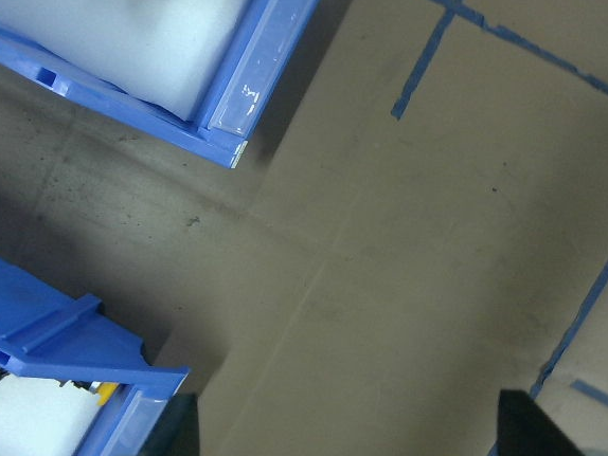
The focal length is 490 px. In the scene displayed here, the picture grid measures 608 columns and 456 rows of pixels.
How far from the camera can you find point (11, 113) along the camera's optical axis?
16.98 inches

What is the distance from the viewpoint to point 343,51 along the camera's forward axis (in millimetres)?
414

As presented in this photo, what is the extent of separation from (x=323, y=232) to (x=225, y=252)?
0.297ft

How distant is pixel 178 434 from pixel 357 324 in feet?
1.10

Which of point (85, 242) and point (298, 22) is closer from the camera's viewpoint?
point (298, 22)

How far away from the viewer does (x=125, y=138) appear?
0.43 m

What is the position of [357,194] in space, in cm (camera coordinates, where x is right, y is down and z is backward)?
(4.7, -3.0, -43.1)

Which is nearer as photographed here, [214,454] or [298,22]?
[298,22]

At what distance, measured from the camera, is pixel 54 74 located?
292 mm

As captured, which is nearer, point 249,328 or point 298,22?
point 298,22

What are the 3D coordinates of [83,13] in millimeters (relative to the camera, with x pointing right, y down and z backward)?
(-177, -173, -394)

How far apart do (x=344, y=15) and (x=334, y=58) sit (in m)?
0.04

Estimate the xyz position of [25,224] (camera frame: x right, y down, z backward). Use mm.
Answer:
(-250, -3, -443)

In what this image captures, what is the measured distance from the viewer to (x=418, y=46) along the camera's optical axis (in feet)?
1.35

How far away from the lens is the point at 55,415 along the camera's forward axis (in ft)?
1.41

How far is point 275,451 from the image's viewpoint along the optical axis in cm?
46.7

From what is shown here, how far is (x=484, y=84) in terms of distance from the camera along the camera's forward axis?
0.41m

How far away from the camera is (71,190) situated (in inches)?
17.26

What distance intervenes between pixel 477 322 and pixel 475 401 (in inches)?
3.02

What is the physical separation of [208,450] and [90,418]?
0.368ft

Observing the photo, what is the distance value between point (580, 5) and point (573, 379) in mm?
328
